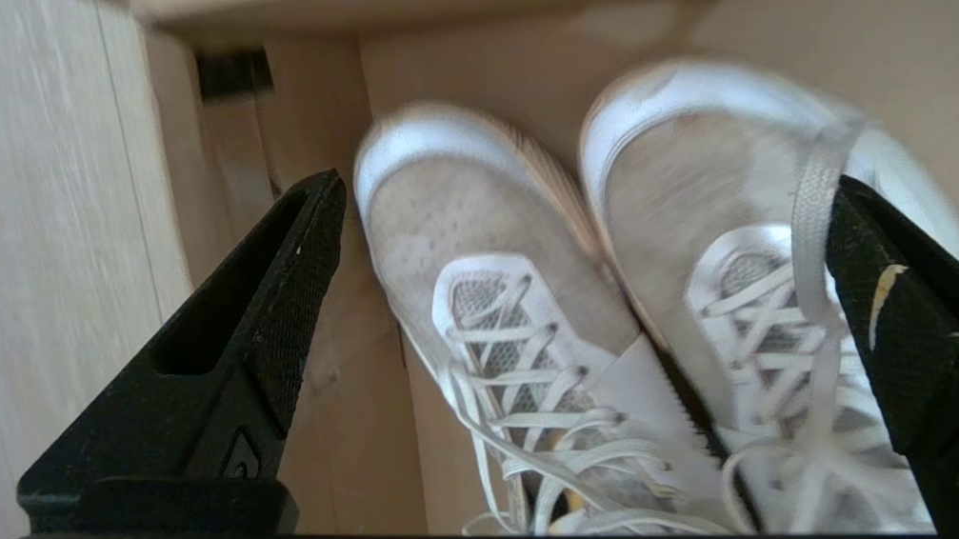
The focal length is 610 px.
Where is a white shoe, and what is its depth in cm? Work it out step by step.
Position in the image: (509, 307)
Edge pixels: (440, 384), (619, 291)
Size in pixels = √((619 - 440)² + (384 - 291)²) = 202 px
True size ≈ 8.2 cm
Depth = focal length × true size / size in pixels = 610 × 8.2 / 202 = 24.8 cm
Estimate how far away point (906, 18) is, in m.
0.225
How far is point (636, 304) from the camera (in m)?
0.233
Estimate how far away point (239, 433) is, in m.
0.075
